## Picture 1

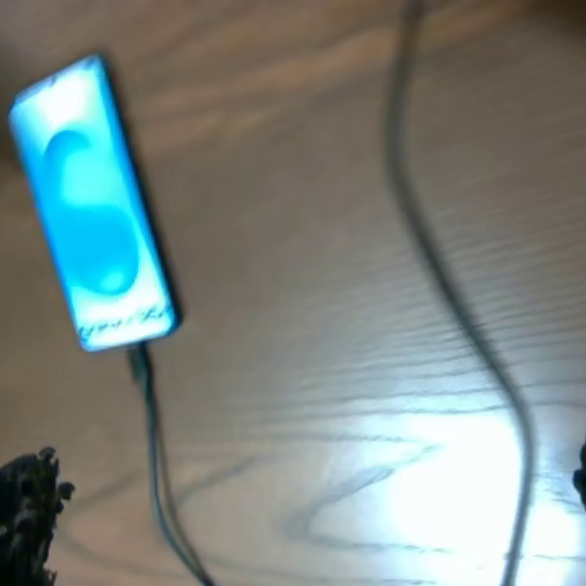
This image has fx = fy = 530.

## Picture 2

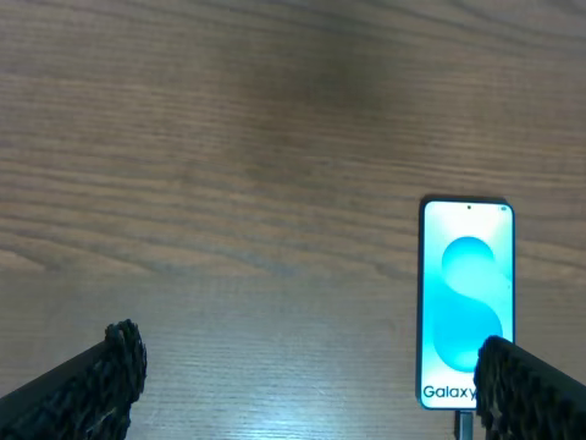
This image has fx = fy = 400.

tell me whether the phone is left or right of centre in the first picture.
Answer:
left
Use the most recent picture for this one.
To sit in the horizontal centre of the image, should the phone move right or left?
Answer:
left
